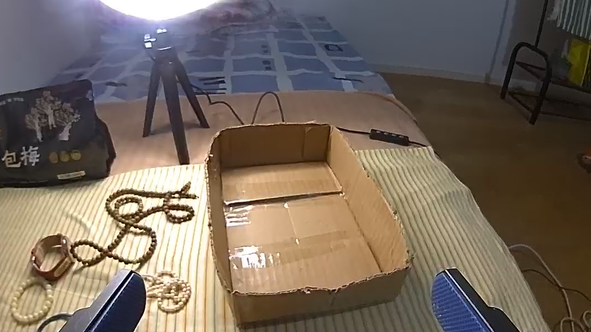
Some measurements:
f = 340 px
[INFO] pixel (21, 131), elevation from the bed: 0.090 meters
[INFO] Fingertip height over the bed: 0.182 meters
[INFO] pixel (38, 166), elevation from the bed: 0.039 meters
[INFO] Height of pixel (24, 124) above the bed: 0.099 meters
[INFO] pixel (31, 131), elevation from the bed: 0.087 meters
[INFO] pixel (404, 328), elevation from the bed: 0.000 meters
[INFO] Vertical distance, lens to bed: 0.287 meters
